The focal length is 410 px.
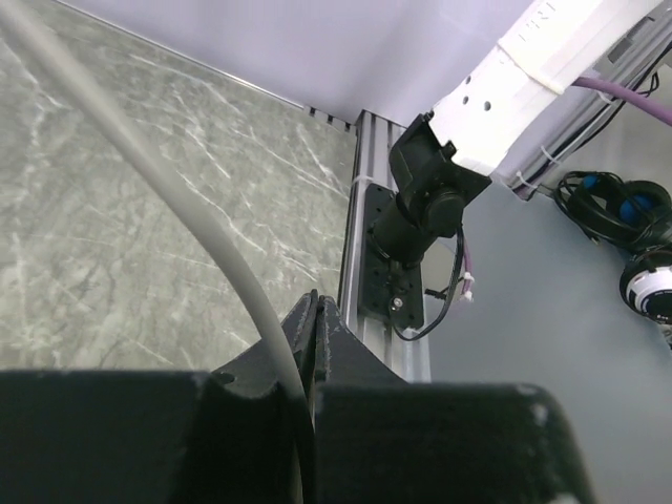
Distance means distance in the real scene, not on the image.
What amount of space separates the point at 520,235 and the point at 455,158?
1.096ft

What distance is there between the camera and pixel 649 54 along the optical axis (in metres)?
0.53

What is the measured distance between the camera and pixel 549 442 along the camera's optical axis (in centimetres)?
3.2

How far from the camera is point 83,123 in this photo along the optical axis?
0.41 meters

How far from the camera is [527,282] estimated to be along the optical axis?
0.54 m

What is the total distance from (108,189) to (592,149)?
2.517 feet

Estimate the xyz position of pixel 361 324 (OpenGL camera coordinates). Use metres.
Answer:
(0.026, -0.067, -0.391)

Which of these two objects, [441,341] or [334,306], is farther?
[441,341]

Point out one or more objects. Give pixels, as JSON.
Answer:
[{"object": "cord", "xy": [158, 179]}]

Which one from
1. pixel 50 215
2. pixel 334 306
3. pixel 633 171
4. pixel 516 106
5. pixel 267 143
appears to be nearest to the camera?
pixel 334 306

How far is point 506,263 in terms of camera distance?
1.806 feet

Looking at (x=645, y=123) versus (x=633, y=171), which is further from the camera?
(x=633, y=171)

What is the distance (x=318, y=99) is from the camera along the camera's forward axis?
0.65 m

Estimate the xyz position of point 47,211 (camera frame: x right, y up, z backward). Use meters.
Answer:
(-0.234, 0.035, -0.332)

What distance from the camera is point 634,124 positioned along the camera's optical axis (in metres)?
0.69

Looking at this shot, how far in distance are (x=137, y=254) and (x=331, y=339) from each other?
29.3cm

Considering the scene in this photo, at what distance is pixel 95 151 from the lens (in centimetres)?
39.1

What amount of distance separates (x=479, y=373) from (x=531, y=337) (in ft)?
0.36
